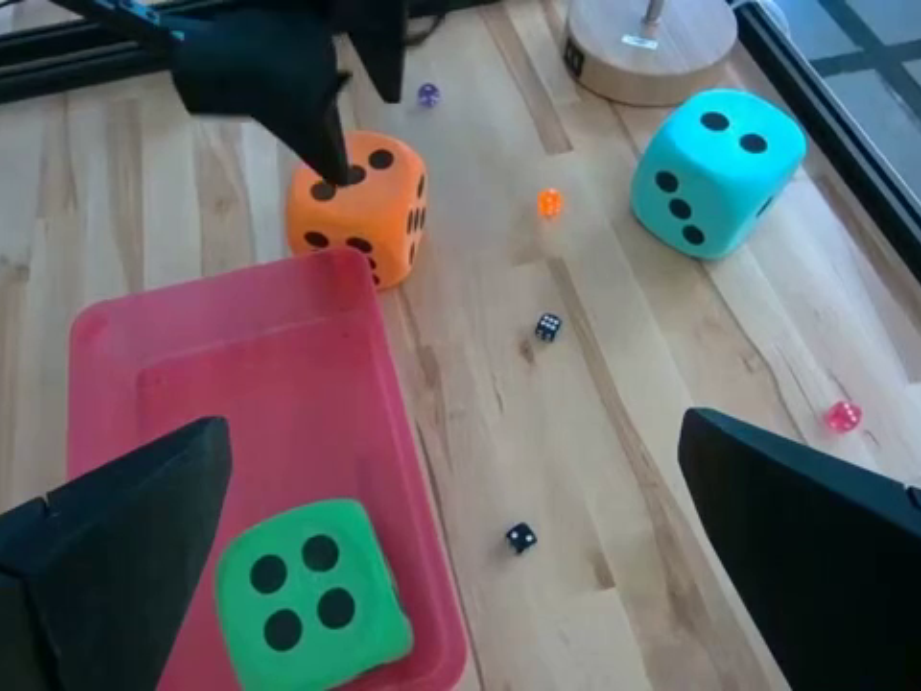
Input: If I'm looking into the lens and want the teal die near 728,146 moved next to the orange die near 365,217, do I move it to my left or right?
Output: right
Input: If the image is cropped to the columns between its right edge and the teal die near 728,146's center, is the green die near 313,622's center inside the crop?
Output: no
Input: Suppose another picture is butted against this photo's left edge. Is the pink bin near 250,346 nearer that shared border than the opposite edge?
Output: yes
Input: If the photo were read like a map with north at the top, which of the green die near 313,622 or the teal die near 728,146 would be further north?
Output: the teal die
